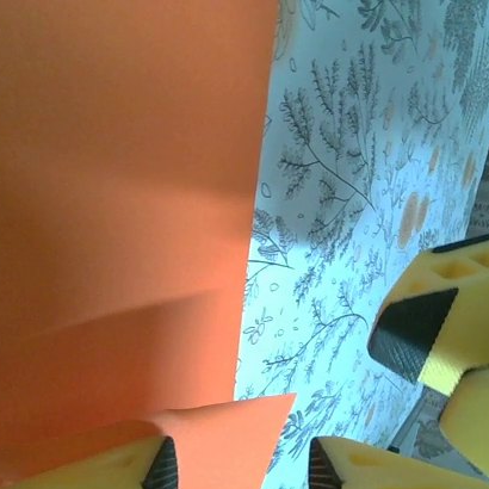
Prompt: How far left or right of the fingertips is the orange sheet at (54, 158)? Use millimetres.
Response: Left: 32 mm.

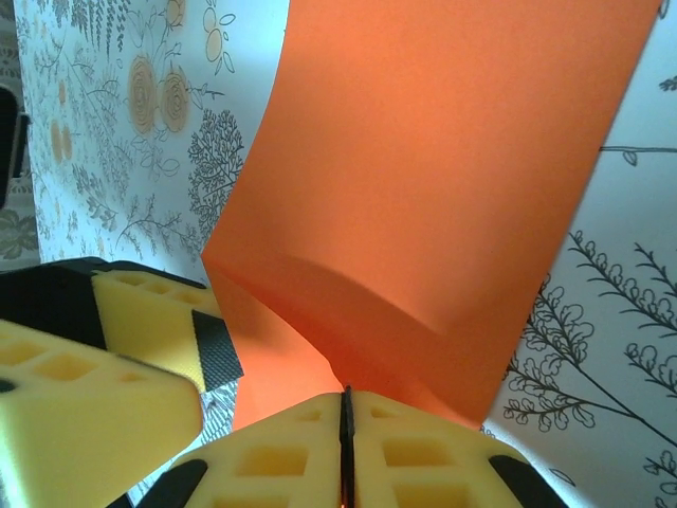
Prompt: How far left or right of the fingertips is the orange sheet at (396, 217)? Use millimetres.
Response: Right: 13 mm.

